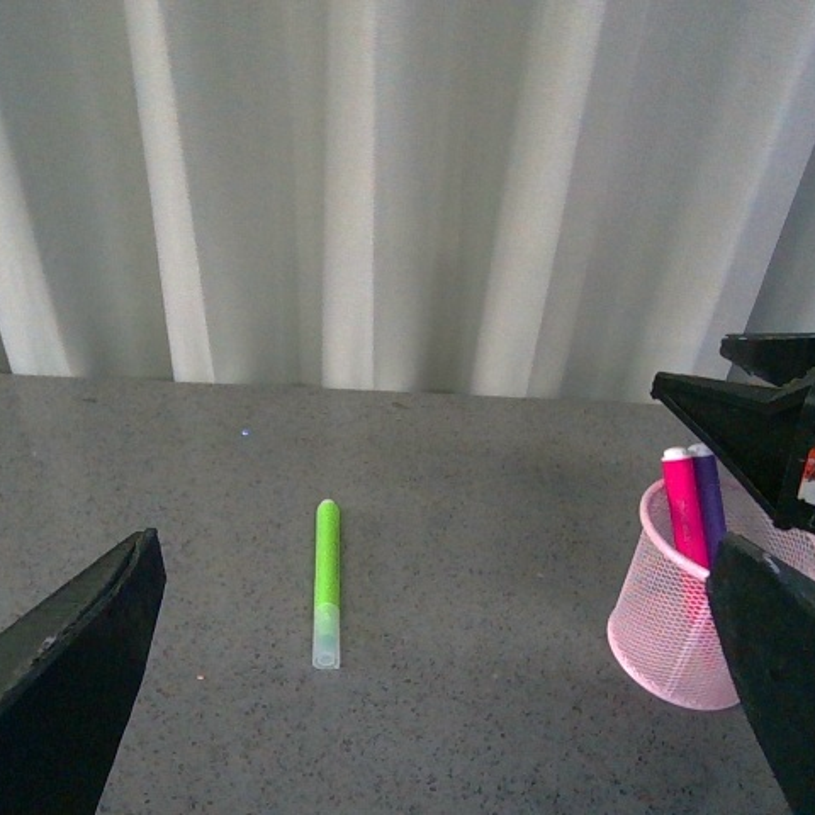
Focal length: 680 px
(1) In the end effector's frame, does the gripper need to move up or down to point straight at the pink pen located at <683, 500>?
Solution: Down.
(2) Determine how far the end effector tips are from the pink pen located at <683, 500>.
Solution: 11.3 inches.
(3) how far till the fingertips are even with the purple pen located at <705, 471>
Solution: 8.0 inches.
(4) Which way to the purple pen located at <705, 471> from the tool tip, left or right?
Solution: Right.
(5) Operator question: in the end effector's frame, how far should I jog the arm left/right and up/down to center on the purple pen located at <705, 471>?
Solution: 6.4 inches to the right, 4.9 inches down.
